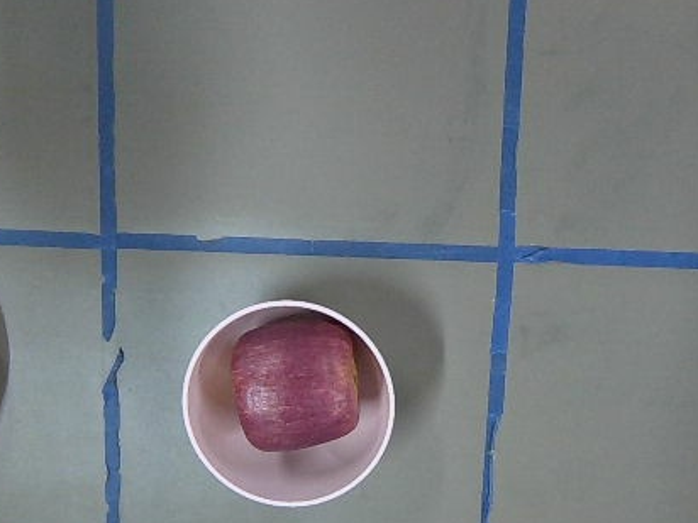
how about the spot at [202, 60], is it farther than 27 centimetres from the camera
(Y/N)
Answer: Y
